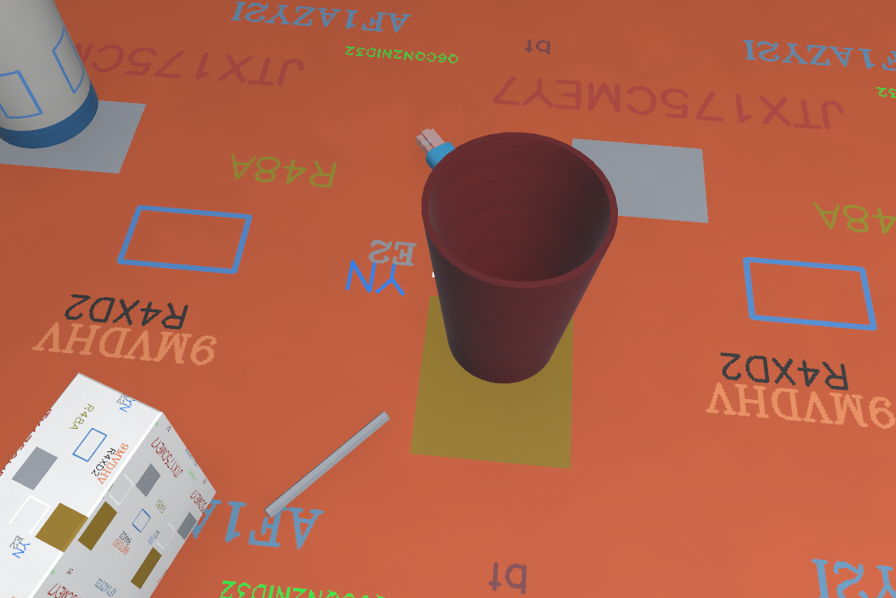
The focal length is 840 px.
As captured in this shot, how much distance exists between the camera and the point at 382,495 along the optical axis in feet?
1.26

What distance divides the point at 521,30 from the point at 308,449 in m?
0.32

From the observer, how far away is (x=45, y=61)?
45.3 centimetres

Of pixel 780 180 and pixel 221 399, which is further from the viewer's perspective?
pixel 780 180

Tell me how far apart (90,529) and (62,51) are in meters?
0.29

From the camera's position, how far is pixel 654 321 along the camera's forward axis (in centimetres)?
43.6

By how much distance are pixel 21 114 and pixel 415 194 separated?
0.23 m

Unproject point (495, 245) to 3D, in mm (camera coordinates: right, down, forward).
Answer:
(23, -26, 412)

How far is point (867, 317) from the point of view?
1.440ft

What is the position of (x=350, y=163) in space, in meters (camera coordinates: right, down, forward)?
(-0.057, -0.079, 0.489)

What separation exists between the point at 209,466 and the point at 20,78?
0.778 ft

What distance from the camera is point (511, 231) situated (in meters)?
0.41

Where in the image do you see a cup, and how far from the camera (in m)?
[514,235], 0.407 m

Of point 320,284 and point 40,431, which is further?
point 320,284

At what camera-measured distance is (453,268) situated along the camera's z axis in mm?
327

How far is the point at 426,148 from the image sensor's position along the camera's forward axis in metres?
0.48

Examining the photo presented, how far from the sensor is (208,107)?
51.1 cm

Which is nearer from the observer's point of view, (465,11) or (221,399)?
(221,399)
